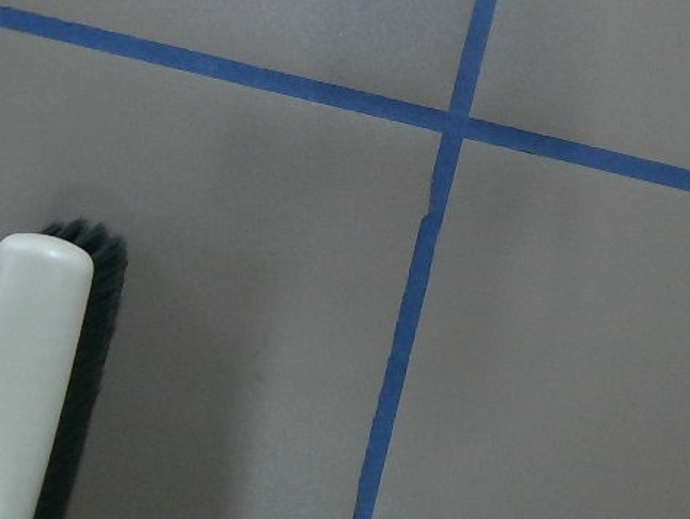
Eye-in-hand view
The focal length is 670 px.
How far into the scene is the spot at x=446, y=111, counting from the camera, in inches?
around 12.5 inches
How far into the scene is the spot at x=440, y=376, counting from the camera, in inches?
around 12.8 inches
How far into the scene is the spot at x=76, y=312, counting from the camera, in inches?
around 10.8 inches
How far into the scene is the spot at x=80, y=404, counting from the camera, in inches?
around 12.6 inches
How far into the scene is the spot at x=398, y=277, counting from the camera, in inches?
around 12.7 inches
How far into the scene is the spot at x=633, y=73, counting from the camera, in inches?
around 12.6 inches
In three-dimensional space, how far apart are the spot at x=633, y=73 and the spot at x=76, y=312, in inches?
around 10.8 inches
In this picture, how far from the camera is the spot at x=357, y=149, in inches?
around 12.5 inches
